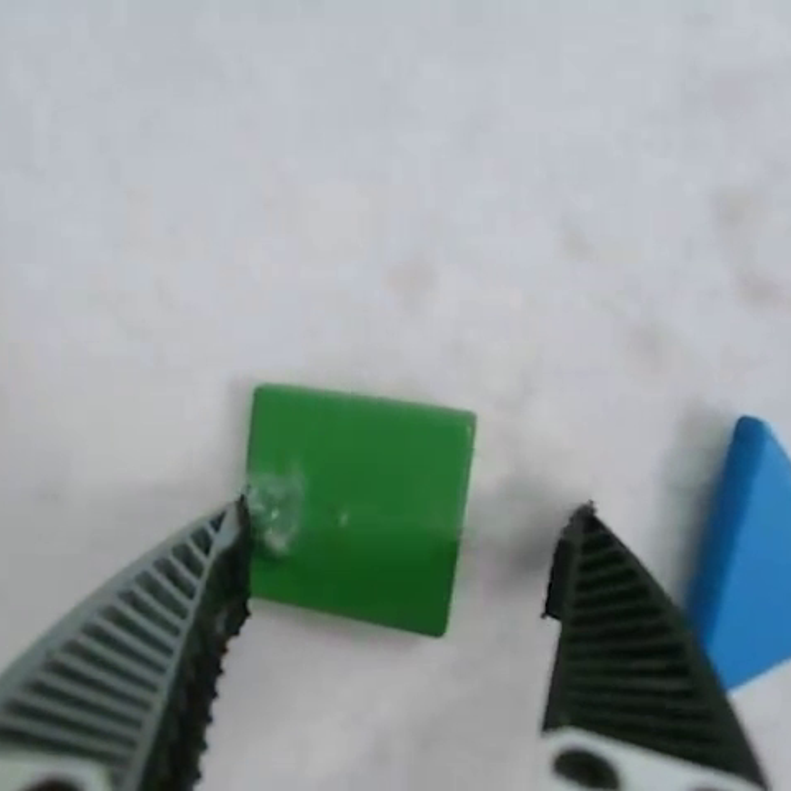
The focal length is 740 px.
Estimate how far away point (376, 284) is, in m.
0.124
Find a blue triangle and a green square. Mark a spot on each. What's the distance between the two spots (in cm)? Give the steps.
Blue triangle: at (758, 554), depth ≈ 11.1 cm
Green square: at (356, 503), depth ≈ 11.8 cm
Difference across the image ≈ 6.0 cm
Depth difference = 11.8 - 11.1 = 0.7 cm
Total distance = √(difference across the image² + depth difference²) = √(6.0² + 0.7²) = 6.0 cm
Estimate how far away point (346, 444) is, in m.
0.118
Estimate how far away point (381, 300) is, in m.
0.124
